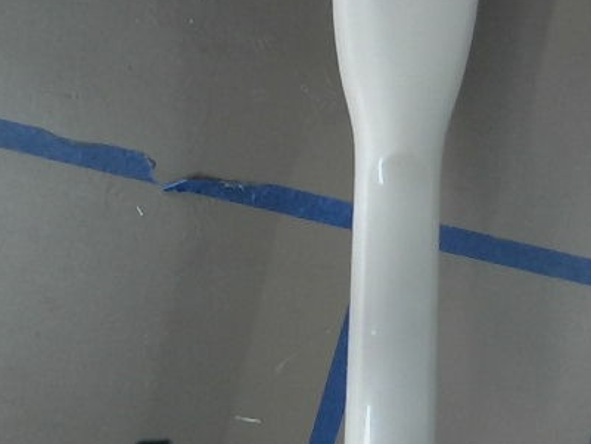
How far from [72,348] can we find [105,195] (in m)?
0.06

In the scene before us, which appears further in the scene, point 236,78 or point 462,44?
point 236,78

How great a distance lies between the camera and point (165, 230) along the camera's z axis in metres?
0.25

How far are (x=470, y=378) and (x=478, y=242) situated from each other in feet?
0.18

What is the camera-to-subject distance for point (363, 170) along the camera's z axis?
178 mm

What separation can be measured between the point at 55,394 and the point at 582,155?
21.7 centimetres

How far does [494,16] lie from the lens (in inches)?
8.67

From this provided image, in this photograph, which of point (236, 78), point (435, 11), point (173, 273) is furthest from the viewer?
point (173, 273)

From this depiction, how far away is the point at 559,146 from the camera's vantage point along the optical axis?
232 millimetres

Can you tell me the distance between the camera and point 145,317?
0.26 m

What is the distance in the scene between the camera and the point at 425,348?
178 mm

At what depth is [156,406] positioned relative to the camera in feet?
0.89

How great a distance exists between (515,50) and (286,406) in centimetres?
15.7

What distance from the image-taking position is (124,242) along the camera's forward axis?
0.25 m

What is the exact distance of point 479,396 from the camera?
0.26 m

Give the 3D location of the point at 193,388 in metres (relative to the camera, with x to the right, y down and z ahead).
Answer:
(-0.039, 0.064, 0.268)

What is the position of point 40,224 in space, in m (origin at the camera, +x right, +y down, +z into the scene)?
(-0.091, 0.001, 0.250)

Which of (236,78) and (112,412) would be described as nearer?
(236,78)

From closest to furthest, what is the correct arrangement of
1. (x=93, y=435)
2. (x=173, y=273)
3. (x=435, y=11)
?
(x=435, y=11)
(x=173, y=273)
(x=93, y=435)

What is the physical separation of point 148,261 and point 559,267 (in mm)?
151

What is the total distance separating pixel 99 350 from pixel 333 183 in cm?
11.0

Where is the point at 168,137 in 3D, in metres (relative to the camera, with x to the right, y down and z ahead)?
(-0.044, -0.029, 0.238)
